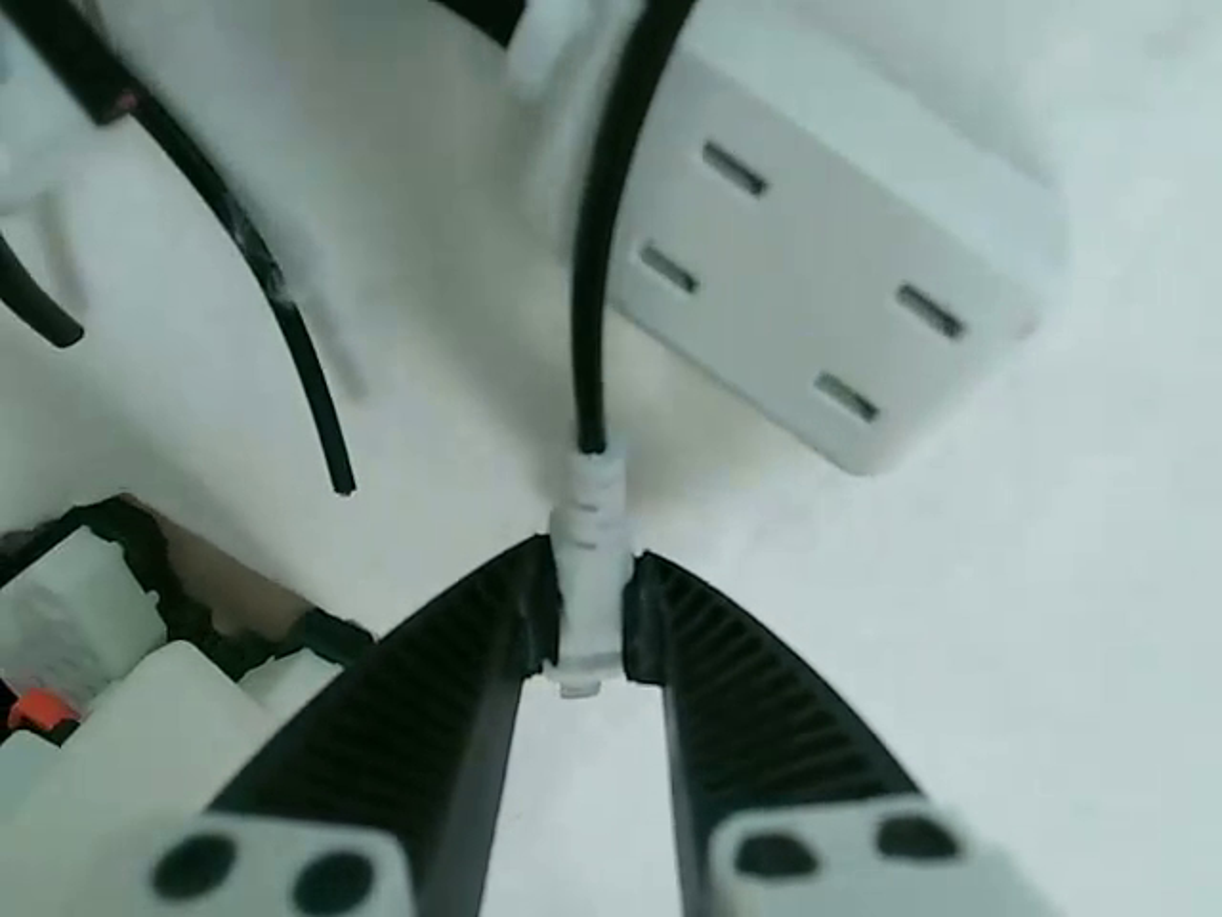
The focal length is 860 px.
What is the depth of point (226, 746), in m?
0.18
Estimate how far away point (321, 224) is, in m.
0.12
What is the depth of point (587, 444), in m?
0.12
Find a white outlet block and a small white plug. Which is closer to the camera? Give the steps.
White outlet block: pixel (860, 289), depth: about 8.3 cm
Small white plug: pixel (590, 554), depth: about 12.5 cm
Compare the depths: 8.3 < 12.5
Answer: white outlet block
